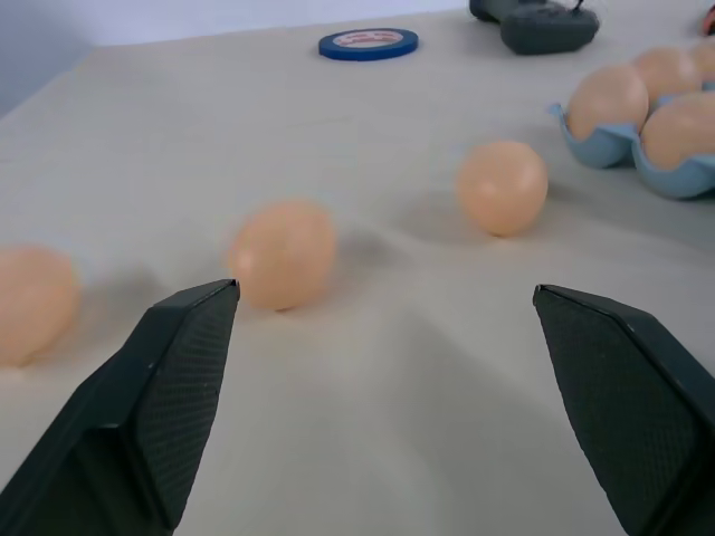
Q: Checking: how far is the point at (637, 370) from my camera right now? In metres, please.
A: Roughly 0.067 m from the viewpoint.
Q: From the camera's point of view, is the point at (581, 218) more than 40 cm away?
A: No
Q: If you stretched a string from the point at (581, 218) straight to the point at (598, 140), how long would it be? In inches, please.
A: My estimate is 2.2 in.
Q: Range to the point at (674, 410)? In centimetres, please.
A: Depth: 6.0 cm.
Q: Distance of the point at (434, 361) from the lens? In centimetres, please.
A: Close to 14.4 cm.
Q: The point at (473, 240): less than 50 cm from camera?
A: Yes
